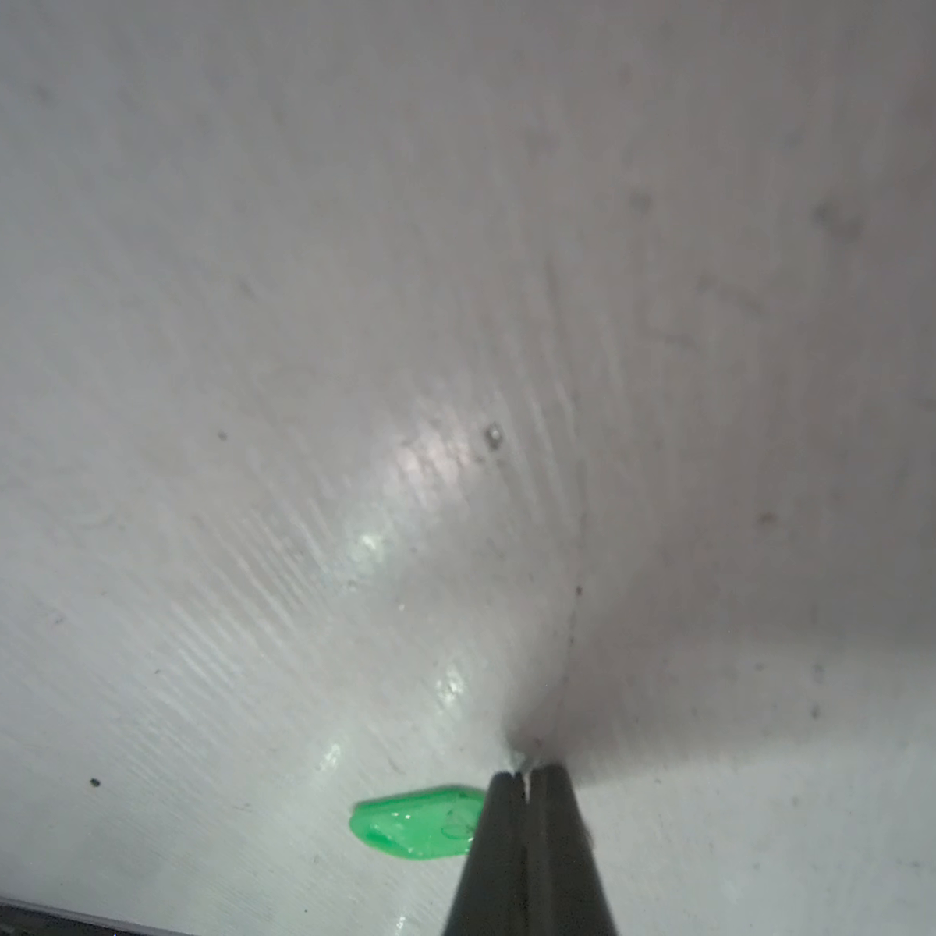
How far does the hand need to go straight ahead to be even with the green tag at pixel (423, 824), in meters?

Still 0.010 meters.

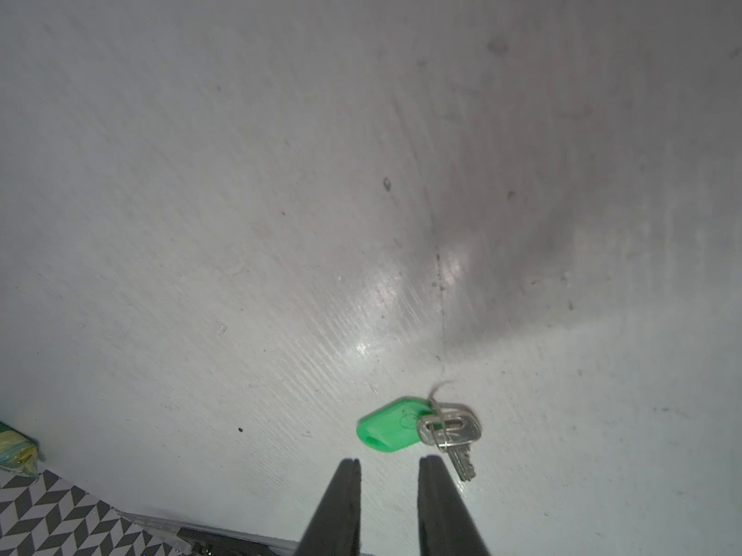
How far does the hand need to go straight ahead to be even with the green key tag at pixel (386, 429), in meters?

Still 0.036 meters.

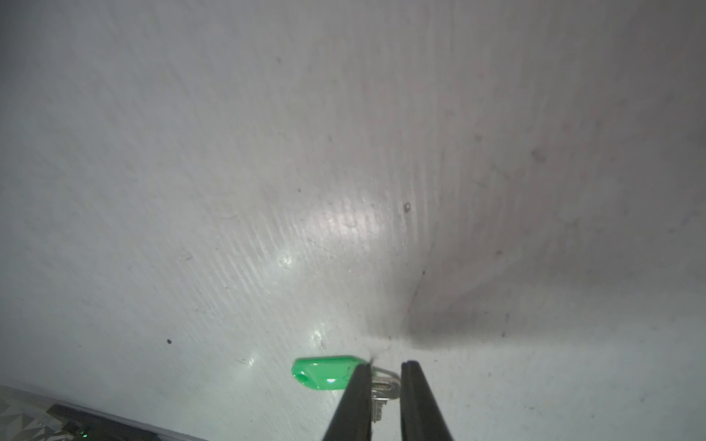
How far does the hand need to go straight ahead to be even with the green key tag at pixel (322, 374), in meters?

Still 0.016 meters.

